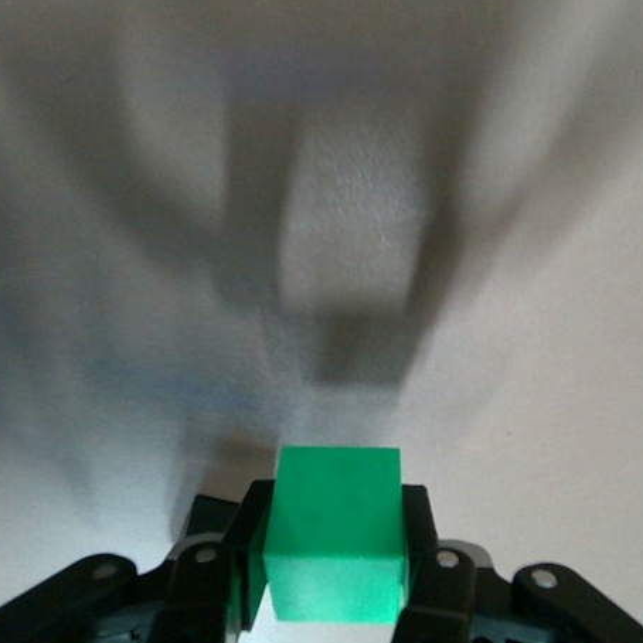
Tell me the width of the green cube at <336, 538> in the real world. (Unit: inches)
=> 1.3 in or so.
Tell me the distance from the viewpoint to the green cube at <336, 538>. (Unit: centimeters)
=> 12.4 cm.
